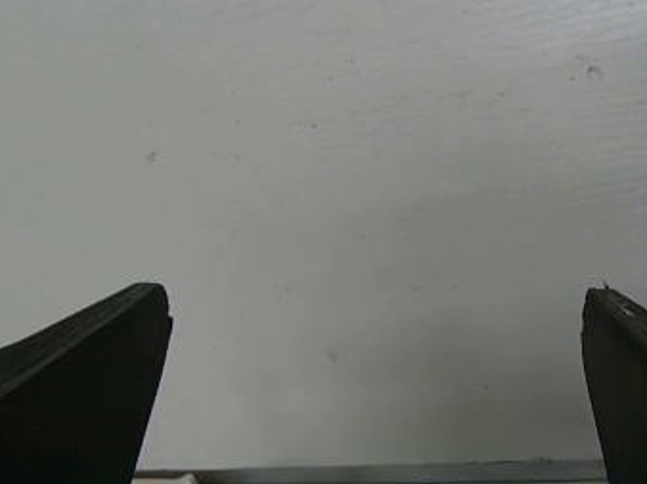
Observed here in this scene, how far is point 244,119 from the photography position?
0.282 m

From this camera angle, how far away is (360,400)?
29.1 centimetres

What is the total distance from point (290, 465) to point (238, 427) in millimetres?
27

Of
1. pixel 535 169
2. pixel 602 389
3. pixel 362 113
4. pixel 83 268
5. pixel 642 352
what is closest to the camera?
pixel 642 352

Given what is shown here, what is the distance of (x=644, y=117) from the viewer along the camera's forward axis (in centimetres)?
22.5

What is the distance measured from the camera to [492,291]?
259mm

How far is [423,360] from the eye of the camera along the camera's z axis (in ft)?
0.906

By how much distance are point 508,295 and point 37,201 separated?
0.203m

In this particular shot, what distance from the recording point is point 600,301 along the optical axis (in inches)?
5.21

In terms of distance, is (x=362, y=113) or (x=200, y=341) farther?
(x=200, y=341)

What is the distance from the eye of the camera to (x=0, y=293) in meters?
0.354

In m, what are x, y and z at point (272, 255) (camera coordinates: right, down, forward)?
(-0.019, 0.005, 0.291)

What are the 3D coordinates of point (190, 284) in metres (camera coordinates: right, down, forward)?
(-0.053, 0.017, 0.310)

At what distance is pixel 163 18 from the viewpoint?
0.938 ft

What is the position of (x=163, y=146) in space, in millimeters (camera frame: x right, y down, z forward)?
(-62, -37, 300)

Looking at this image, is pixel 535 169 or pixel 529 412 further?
pixel 529 412

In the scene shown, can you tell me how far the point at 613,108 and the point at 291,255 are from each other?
12.8 cm

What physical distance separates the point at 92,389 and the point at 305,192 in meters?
0.169

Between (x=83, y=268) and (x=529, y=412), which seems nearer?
(x=529, y=412)

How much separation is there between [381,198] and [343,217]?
0.017 meters

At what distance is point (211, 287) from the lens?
306 millimetres

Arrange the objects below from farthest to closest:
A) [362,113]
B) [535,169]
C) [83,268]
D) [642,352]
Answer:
1. [83,268]
2. [362,113]
3. [535,169]
4. [642,352]

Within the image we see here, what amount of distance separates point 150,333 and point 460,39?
151 millimetres
